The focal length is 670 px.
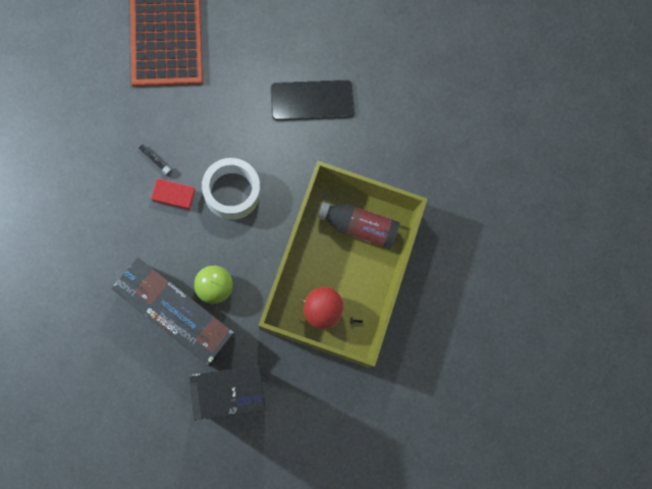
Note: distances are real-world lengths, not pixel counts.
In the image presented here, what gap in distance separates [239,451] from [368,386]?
0.798 feet

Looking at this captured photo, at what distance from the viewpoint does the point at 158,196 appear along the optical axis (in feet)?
3.829

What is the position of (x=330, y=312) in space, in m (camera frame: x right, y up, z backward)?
(0.007, -0.112, -1.101)

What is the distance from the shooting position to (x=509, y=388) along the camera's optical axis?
46.26 inches

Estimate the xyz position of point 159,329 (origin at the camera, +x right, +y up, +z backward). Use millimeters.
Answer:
(-287, -147, -1140)

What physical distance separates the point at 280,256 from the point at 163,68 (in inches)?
16.21

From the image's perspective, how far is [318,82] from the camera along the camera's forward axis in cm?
125.1

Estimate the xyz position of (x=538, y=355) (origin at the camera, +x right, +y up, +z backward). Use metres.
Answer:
(0.374, -0.195, -1.192)

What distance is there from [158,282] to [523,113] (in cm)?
74.8

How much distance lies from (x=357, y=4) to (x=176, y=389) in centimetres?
79.9

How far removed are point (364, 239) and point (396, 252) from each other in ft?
0.234

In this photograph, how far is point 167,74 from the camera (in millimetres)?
1218

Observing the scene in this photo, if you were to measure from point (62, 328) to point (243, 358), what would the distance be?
31.5 cm

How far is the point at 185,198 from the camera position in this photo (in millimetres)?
1171

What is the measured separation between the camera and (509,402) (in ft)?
3.838

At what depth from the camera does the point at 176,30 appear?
123.8 cm

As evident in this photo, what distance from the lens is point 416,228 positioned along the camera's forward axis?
114.0 cm

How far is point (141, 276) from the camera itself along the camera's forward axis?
42.95 inches
